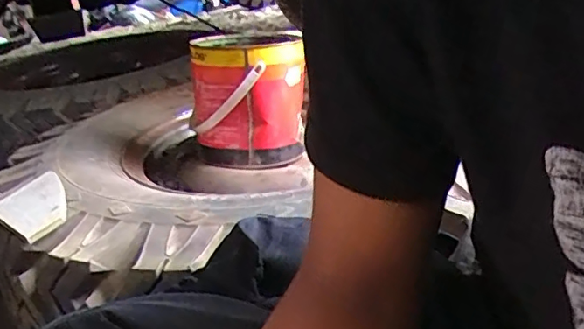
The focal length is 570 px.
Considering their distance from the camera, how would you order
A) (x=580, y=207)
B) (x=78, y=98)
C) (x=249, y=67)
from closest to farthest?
(x=580, y=207)
(x=249, y=67)
(x=78, y=98)

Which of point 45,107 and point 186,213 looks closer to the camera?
point 186,213

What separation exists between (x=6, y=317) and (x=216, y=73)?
448 mm

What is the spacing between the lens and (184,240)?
0.518 meters

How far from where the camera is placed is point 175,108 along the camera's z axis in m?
0.974

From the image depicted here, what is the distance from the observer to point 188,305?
38.3cm

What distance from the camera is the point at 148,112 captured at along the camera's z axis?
37.09 inches

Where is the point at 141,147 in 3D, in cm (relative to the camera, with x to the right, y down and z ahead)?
(-22.7, -2.6, 85.8)

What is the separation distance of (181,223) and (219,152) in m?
0.219

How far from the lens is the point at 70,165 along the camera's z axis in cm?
70.2

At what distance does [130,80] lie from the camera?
1087 mm

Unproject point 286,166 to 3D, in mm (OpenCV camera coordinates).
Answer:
(-7, 3, 739)

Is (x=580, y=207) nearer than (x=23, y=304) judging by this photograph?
Yes

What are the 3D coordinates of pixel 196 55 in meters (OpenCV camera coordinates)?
(-0.119, -0.135, 0.706)

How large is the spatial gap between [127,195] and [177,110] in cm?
36.5

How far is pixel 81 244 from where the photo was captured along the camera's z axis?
535 millimetres

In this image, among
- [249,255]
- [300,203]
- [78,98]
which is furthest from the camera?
[78,98]

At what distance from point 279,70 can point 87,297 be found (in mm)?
349

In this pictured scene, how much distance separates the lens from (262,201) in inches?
21.71

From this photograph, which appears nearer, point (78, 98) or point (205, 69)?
point (205, 69)

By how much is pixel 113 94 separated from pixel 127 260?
594mm

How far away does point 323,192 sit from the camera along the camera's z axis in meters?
0.344
